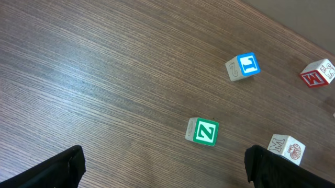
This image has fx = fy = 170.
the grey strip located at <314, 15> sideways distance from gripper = 23.4 cm right
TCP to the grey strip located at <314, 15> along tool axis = 22.7 cm
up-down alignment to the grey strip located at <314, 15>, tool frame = 6.7 cm up
